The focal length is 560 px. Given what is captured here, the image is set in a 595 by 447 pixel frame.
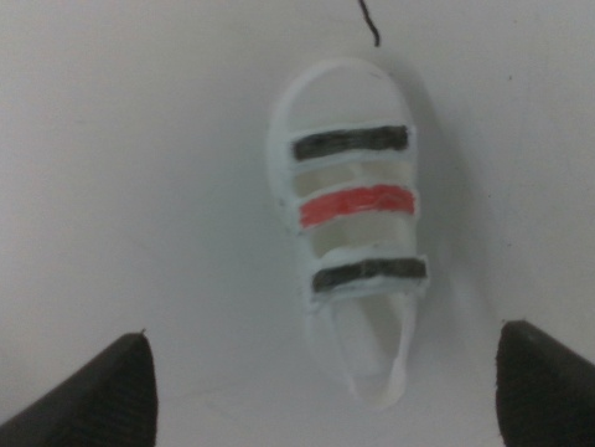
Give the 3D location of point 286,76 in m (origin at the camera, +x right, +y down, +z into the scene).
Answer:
(-0.004, -0.055, 0.209)

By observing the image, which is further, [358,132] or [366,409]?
[366,409]

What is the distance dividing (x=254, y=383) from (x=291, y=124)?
112 mm

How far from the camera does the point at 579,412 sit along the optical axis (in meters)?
0.086

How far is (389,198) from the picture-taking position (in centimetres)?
18.8

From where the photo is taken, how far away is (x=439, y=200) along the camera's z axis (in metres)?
0.225

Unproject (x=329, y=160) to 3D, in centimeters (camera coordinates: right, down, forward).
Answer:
(1.1, -2.1, 18.9)

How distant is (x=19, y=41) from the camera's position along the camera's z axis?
197 millimetres

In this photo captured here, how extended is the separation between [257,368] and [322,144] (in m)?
0.103

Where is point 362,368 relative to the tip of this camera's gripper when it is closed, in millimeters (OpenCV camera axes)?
(21, 29, 115)

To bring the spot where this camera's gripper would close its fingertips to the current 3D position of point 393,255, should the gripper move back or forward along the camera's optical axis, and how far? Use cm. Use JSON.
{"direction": "forward", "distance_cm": 6.8}

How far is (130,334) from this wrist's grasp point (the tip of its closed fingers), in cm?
4.1

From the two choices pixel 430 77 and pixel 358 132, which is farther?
pixel 430 77

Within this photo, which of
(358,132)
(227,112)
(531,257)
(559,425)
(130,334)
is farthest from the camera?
(531,257)

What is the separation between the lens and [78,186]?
0.211 m

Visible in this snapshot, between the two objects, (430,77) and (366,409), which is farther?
(366,409)

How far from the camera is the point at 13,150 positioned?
0.206 m

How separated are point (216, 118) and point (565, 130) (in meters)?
0.137

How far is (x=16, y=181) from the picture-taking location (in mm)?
209

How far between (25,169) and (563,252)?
21.5 cm

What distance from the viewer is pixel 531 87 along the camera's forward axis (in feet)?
0.706

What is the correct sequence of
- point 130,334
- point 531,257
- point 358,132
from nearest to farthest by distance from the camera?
1. point 130,334
2. point 358,132
3. point 531,257

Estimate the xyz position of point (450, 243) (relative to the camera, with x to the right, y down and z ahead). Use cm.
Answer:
(6.3, 0.8, 23.0)

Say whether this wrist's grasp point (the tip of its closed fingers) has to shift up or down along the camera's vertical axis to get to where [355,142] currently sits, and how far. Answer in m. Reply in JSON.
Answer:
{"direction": "up", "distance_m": 0.059}

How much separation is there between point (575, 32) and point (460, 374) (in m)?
0.147

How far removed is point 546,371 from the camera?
0.096 meters

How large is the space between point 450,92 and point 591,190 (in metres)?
0.074
